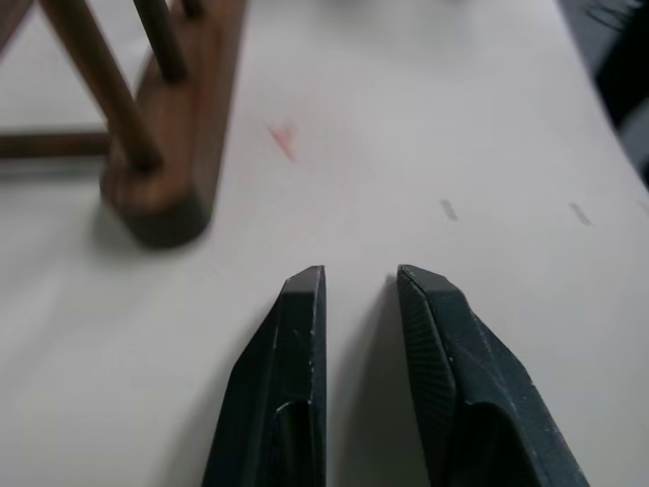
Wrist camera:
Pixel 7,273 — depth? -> Close to 104 mm.
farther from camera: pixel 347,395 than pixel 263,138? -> no
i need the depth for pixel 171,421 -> Approximately 84 mm.
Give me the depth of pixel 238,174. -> Close to 125 mm.
